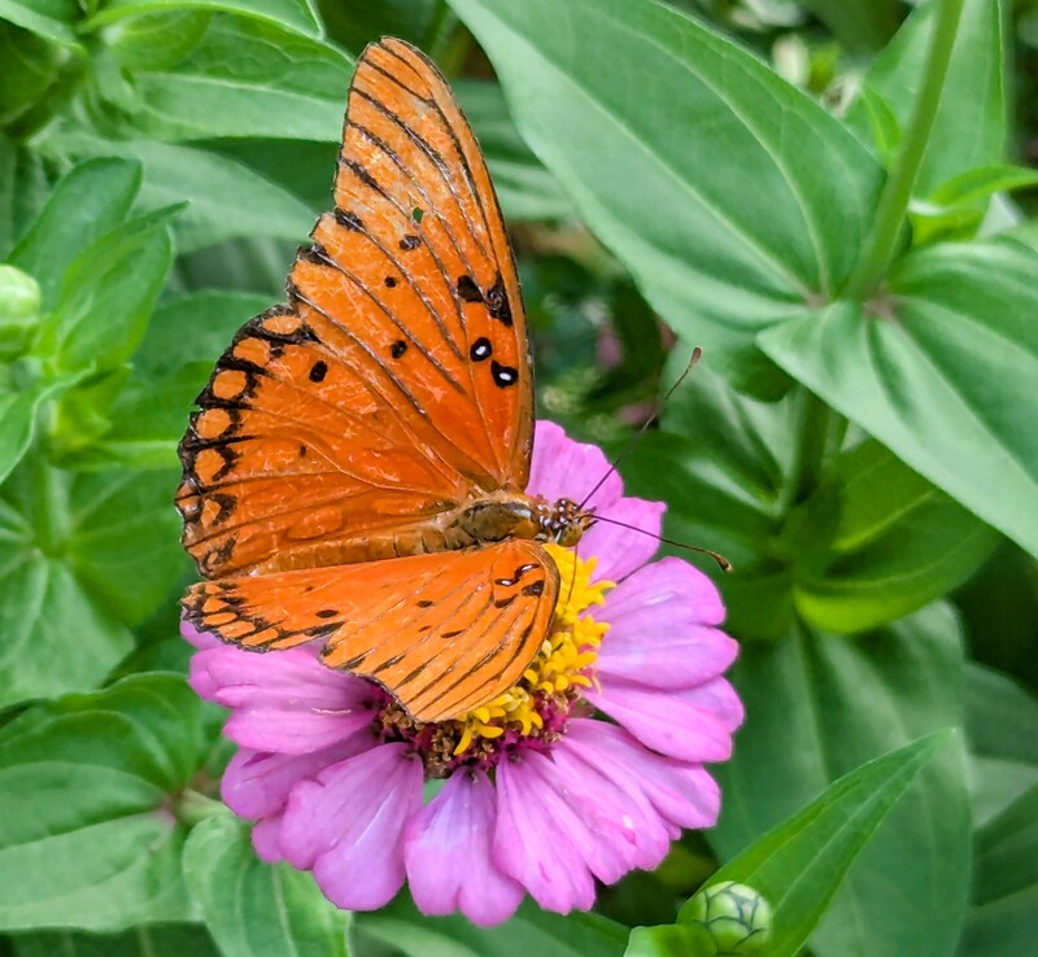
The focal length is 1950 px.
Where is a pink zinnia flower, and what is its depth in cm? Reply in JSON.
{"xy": [510, 752], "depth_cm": 19.4}
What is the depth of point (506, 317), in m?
0.197
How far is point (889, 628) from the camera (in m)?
0.242
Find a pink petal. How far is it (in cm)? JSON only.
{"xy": [282, 698], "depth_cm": 18.8}
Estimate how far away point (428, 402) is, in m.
0.201
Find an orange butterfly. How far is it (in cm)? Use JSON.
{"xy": [384, 428], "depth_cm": 20.2}
